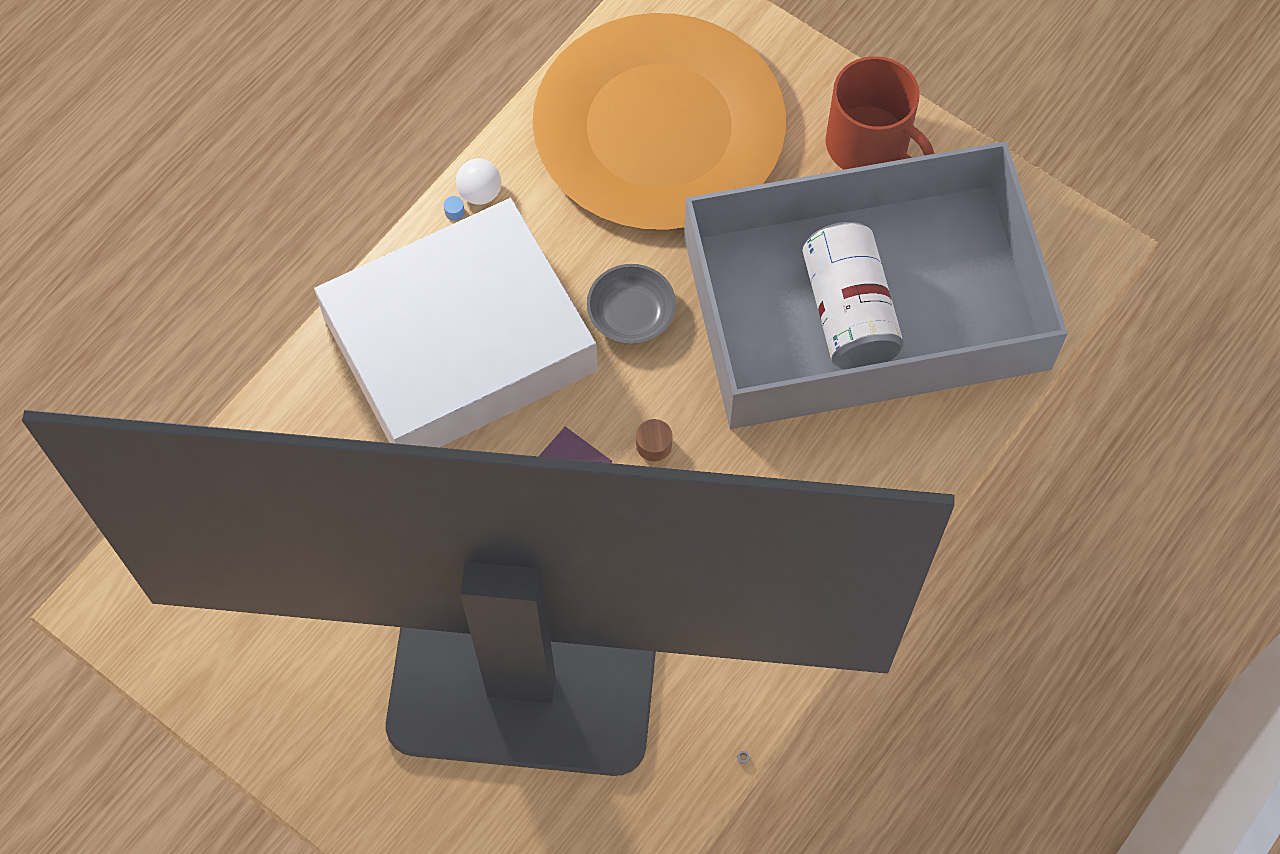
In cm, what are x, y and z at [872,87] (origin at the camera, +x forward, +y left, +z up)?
(188.0, -22.1, 32.3)

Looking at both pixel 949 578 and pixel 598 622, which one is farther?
pixel 949 578

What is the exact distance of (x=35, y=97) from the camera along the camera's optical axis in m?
2.901

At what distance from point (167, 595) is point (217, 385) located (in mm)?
1164

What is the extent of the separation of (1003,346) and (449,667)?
1.822 feet

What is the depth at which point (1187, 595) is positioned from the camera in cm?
259.0

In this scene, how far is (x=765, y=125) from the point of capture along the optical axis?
1891mm

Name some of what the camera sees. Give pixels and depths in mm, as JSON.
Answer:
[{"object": "ball", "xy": [478, 181], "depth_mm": 1835}, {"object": "bowl", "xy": [631, 303], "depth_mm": 1825}]

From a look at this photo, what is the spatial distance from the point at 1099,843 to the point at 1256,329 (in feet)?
2.518

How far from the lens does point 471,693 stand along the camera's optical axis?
1.670 meters

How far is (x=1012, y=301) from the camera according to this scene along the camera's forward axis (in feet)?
5.990

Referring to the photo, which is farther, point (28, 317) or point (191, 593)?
point (28, 317)

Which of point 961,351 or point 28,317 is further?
point 28,317

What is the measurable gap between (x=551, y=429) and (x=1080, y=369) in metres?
1.169

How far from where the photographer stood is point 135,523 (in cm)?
143.2

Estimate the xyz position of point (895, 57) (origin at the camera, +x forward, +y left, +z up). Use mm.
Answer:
(2926, -378, 547)

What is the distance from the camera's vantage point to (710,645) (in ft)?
5.125

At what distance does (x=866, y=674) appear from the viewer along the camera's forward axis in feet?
8.360
